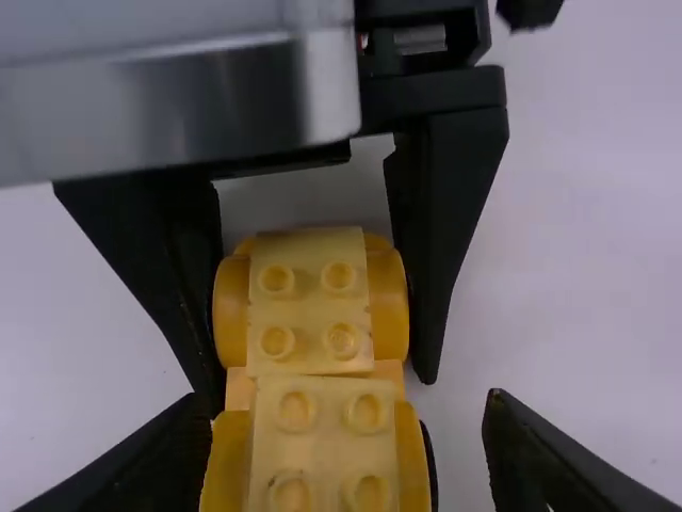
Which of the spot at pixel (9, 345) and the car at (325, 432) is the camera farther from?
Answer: I think the spot at pixel (9, 345).
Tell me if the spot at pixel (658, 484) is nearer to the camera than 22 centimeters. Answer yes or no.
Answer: Yes.
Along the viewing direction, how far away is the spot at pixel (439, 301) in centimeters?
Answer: About 11.4 centimeters from the camera.
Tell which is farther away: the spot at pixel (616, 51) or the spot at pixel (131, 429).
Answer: My answer is the spot at pixel (616, 51).
